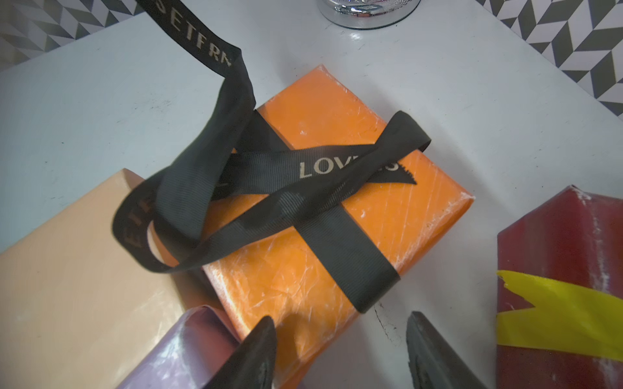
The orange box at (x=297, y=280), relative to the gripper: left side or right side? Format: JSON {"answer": "left"}
